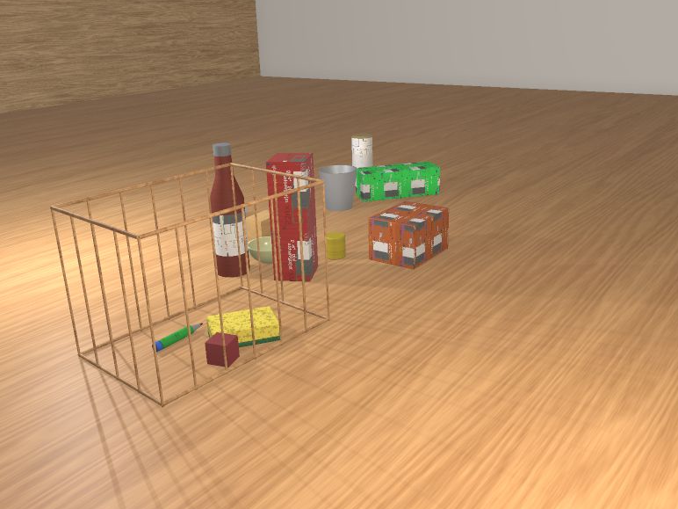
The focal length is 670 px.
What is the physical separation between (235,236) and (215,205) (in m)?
0.065

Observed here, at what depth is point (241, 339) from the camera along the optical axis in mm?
938

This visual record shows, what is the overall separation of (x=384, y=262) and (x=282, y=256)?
0.198 metres

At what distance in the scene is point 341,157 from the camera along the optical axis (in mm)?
2093

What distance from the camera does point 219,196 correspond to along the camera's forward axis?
1143 millimetres

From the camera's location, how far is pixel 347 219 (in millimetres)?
1490

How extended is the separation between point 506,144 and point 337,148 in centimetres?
55.4

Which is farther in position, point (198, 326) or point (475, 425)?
point (198, 326)

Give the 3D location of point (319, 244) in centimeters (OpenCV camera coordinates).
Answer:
(-3.9, -1.9, 133.7)

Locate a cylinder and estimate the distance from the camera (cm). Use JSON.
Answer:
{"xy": [335, 245], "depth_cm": 124.4}

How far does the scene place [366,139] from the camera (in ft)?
5.556

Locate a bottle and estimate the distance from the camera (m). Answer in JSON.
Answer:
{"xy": [227, 220], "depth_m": 1.153}

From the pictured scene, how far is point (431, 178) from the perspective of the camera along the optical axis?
1.640 meters

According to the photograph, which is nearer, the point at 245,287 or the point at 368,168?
the point at 245,287

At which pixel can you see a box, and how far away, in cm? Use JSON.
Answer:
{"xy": [408, 234], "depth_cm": 118.0}

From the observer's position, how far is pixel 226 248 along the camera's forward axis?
46.09 inches

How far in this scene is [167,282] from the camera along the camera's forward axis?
3.860 feet

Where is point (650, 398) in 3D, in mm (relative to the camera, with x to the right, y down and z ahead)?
(367, 170, 791)

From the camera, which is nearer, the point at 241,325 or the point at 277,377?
the point at 277,377

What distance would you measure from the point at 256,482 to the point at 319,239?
74.2 cm
